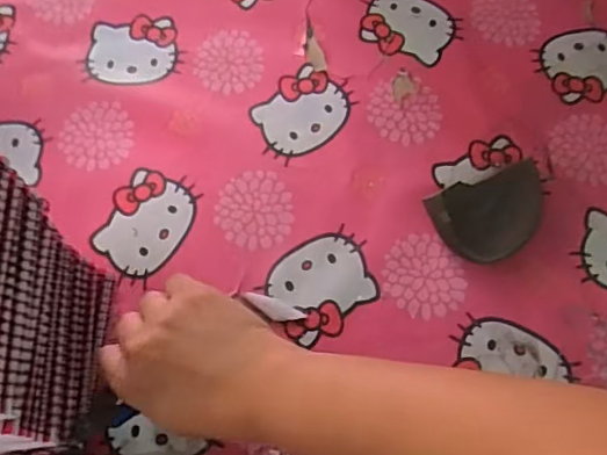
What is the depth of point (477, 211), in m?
0.49
